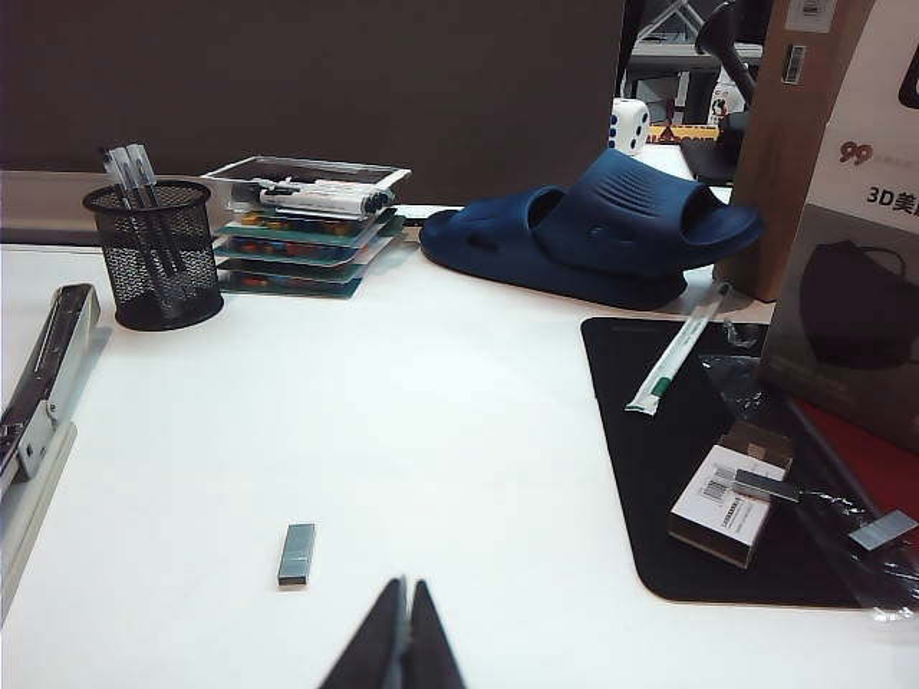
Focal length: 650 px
> Identify whether the stapler at <36, 415> is left or right of the gripper in the image.
left
